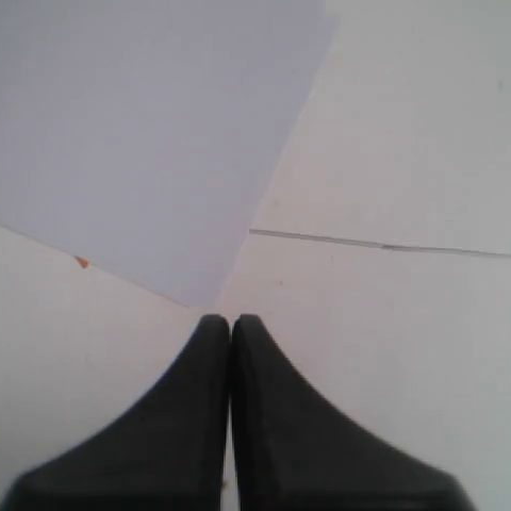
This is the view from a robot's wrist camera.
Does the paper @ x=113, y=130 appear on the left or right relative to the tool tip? Left
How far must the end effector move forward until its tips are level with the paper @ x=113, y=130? 253 millimetres
